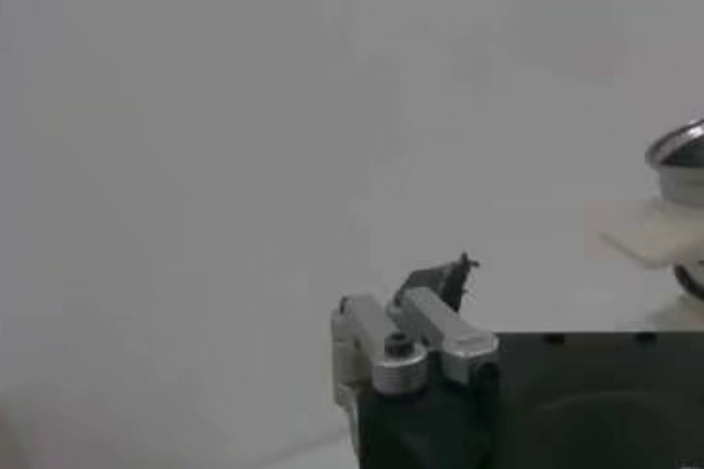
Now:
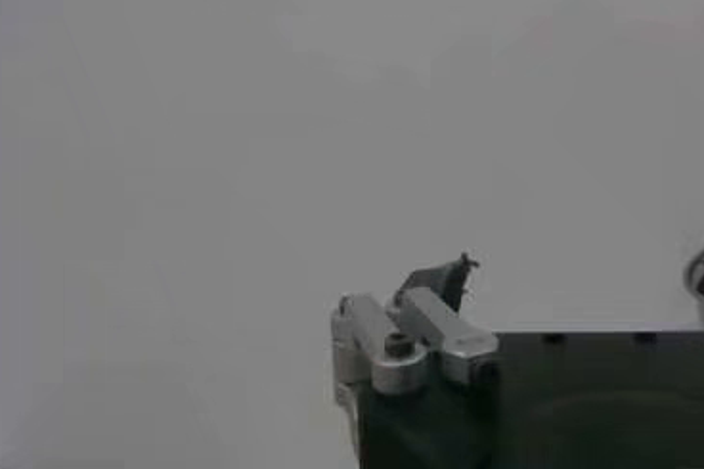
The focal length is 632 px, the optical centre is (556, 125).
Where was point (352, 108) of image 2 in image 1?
[309, 17]
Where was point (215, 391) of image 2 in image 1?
[187, 305]
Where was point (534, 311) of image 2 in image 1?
[503, 217]
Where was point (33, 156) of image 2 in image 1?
out of view
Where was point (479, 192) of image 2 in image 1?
[443, 101]
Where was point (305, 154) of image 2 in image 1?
[262, 65]
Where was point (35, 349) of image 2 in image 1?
out of view
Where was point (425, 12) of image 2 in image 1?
out of view
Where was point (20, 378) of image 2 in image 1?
out of view
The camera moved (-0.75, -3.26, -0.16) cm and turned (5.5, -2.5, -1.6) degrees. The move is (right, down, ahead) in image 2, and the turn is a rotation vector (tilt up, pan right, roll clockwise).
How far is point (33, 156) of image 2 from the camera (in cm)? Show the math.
Same point in image 1: out of view, so can't triangulate
Estimated depth ≈ 55.1 cm
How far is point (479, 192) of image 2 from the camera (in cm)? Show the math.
Same point in image 1: (443, 101)
Lens distortion: small
With the camera's turn undone = (443, 101) rotated by (-5.5, 2.5, 1.6) degrees = (471, 159)
Parallax in y = 159 − 192 = -33 px
Pixels from centre = 159 − 125 = 34 px
Depth = (focal length × move down − pixels from centre × move ahead) ÷ parallax = (632 × (-3.26) − 34 × (-0.16)) ÷ (-33) = (-2060.32 − (-5.44)) ÷ (-33) = -2054.88 ÷ (-33) = 62.3 cm
